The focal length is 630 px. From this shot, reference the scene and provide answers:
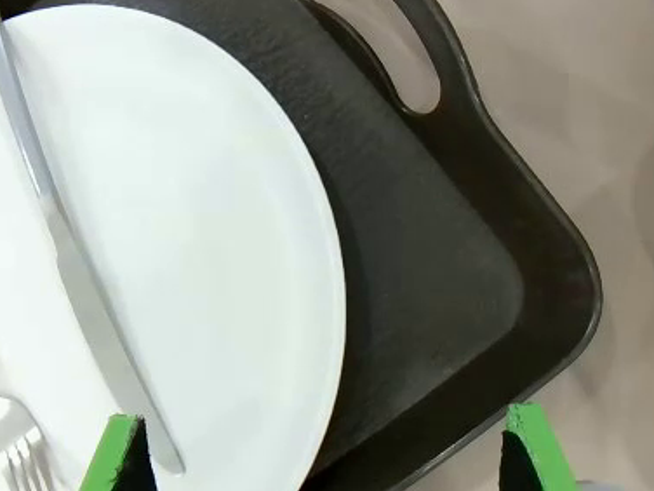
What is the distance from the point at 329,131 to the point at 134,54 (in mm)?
85

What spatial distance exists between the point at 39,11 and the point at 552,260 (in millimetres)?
234

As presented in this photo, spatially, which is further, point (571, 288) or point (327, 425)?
point (327, 425)

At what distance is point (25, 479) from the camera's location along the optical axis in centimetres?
23.4

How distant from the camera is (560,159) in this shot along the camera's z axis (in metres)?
0.24

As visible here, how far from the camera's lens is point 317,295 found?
0.720 feet

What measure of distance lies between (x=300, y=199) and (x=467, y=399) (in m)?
0.09

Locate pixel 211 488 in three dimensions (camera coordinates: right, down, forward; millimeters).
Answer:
(-43, 91, 223)

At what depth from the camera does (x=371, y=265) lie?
0.24 meters

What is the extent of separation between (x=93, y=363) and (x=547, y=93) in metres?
0.21

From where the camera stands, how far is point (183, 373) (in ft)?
0.76

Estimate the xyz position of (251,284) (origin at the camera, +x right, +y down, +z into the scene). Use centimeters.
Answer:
(-2.7, 1.4, 22.8)

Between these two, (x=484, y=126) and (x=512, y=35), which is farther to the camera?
(x=512, y=35)

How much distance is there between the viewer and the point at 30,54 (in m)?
0.24

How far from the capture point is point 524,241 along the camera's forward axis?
0.22 meters

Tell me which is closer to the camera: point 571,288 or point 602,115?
point 571,288

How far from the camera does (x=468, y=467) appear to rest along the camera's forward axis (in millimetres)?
228
